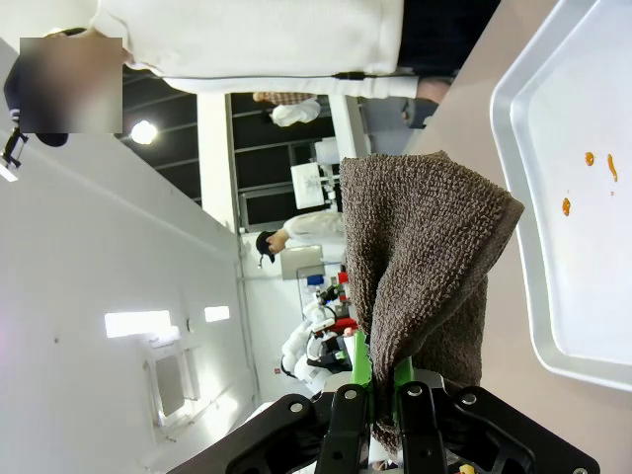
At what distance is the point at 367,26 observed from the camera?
54.9cm

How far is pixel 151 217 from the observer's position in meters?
3.064

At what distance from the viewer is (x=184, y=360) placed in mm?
3203

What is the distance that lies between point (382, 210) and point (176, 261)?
11.905 feet

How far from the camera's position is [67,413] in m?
1.520

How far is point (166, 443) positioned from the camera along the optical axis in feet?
8.060

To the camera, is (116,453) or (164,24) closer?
(164,24)

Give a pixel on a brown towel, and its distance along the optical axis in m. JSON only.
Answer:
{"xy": [424, 257], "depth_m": 0.104}

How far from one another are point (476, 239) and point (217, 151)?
17.592 feet

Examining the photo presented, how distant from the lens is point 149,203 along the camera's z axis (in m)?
3.083

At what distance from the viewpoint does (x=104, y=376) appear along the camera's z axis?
1961 mm

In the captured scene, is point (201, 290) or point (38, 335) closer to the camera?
point (38, 335)

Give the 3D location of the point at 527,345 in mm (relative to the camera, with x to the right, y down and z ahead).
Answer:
(305, 137, 431)

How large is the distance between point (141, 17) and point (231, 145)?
4869mm

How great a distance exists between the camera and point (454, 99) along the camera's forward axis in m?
0.558

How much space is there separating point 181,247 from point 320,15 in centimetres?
341.5

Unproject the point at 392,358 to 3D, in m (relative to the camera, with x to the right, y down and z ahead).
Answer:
(0.026, 0.035, 0.108)

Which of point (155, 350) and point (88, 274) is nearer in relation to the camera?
point (88, 274)
